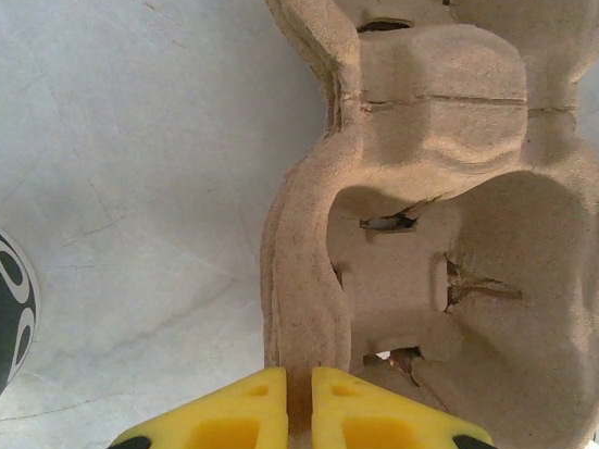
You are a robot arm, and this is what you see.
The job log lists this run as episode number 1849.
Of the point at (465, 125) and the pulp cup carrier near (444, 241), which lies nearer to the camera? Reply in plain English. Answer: the point at (465, 125)
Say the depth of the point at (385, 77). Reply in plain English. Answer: Approximately 103 millimeters.
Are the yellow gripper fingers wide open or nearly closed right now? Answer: Nearly closed
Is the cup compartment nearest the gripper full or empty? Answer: Empty
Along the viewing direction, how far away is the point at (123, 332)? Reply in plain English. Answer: Approximately 140 millimeters.
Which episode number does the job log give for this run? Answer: This run is episode number 1849.
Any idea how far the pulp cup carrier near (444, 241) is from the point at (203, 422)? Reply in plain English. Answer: That's roughly 112 millimeters.
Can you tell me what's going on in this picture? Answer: Yellow gripper fingers are at the edge of a brown molded-pulp carrier on a pale, marked surface, with part of a round black-and-white object at the left.
